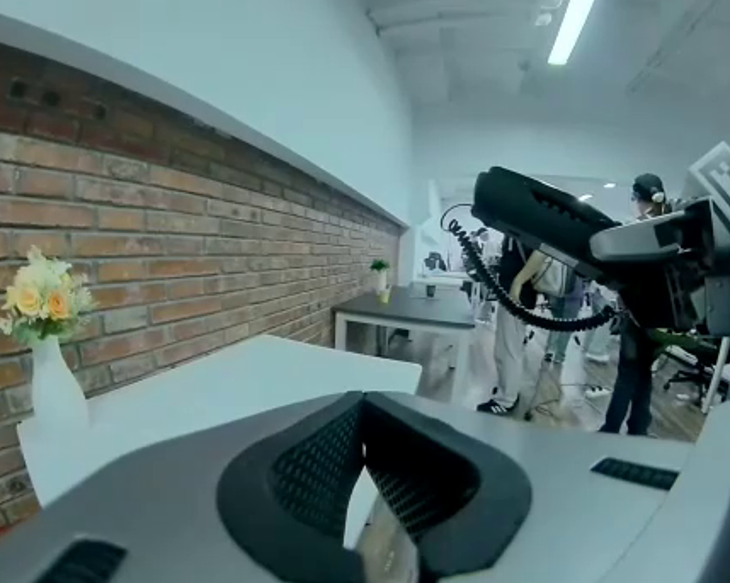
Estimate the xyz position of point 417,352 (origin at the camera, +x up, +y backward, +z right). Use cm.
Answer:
(-65.5, -268.0, 55.8)

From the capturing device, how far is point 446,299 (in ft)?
6.034

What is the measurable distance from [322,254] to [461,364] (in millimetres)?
927

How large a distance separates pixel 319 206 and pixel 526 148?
273.0 cm

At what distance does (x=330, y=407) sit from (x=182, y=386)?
0.633 meters

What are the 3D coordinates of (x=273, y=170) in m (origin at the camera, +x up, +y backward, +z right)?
(0.458, -0.880, -0.351)

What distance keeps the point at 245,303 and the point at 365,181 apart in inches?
39.27

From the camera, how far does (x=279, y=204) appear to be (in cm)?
94.8

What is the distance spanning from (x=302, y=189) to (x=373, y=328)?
149.6 cm

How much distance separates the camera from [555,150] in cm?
232.6

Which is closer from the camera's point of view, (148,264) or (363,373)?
(148,264)

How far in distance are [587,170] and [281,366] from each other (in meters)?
3.593

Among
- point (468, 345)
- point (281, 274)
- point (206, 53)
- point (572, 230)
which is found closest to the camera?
point (572, 230)

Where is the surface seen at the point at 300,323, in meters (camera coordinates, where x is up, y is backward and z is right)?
(-0.154, -1.184, -0.303)

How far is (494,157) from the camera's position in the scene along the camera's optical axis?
8.484ft

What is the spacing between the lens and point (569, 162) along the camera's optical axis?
230.2 centimetres

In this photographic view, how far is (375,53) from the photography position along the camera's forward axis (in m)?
1.361

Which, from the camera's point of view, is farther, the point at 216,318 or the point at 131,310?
the point at 216,318

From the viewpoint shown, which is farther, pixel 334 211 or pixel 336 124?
pixel 334 211

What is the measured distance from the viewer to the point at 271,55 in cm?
56.9

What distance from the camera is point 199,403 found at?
1.585 ft

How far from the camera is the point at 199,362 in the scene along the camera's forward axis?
2.150 ft

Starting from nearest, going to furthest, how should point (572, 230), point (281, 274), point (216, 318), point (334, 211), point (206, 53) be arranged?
point (572, 230) < point (206, 53) < point (216, 318) < point (281, 274) < point (334, 211)
